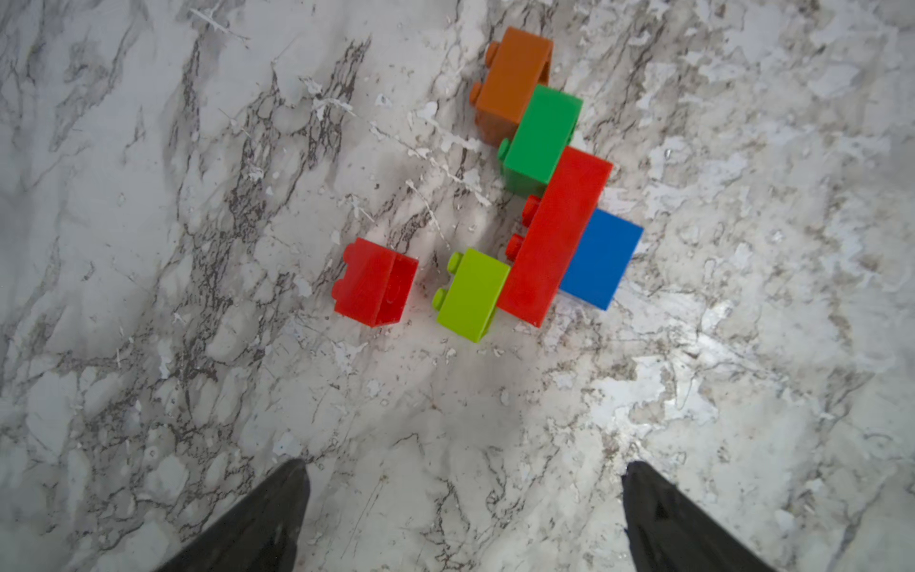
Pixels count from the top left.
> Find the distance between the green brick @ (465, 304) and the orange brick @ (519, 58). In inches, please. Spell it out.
four inches
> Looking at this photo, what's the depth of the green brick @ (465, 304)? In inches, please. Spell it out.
five inches
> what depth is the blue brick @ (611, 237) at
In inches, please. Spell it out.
five inches
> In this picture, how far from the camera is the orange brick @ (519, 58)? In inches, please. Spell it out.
five inches
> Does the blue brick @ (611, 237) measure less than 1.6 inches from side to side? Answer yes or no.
yes
